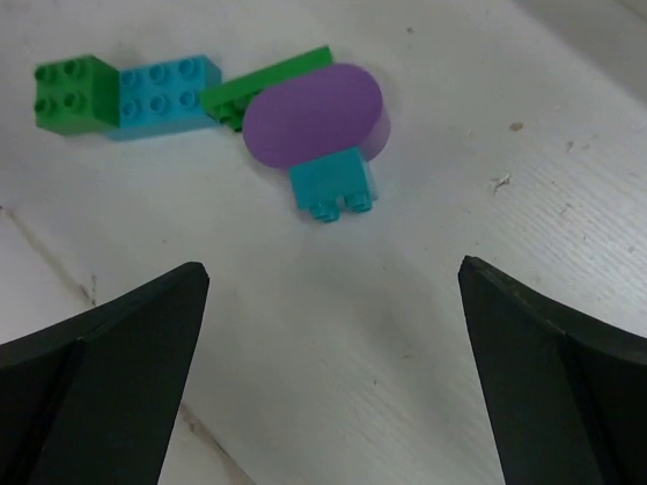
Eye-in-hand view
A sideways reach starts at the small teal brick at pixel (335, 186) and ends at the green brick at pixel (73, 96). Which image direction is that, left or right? left
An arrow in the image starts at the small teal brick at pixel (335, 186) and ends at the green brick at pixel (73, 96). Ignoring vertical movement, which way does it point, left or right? left
